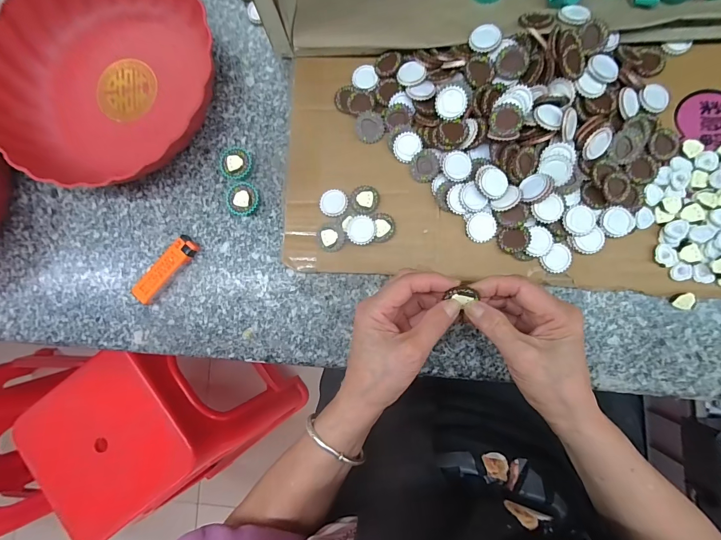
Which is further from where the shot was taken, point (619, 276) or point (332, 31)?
point (332, 31)

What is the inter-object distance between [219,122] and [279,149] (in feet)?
0.24

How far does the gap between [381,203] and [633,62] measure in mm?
264

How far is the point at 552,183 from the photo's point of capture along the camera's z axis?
30.8 centimetres

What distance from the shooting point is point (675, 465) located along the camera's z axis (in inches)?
28.01

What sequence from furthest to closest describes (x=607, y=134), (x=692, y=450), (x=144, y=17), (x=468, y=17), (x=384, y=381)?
(x=692, y=450)
(x=144, y=17)
(x=468, y=17)
(x=607, y=134)
(x=384, y=381)

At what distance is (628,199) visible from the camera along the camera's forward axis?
1.053ft

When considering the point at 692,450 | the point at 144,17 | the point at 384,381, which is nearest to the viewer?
the point at 384,381

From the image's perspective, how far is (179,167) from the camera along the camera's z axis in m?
0.38

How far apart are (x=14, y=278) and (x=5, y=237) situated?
1.84 inches

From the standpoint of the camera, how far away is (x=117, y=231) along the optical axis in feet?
1.25

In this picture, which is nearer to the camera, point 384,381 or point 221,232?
point 384,381

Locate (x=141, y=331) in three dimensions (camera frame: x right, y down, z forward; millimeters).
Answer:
(-232, 65, 370)

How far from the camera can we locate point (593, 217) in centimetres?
31.5

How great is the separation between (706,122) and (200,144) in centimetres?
49.7

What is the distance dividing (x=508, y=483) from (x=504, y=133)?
0.31 metres

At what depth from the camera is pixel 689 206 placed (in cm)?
31.2

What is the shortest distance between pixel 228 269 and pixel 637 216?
0.40m

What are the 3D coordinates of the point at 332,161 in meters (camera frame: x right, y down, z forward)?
(-0.029, -0.109, 0.356)

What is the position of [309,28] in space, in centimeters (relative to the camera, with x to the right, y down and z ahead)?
(-5.1, -24.2, 35.4)

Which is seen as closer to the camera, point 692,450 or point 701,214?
point 701,214

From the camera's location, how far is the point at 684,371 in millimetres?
313

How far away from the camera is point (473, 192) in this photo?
325 mm
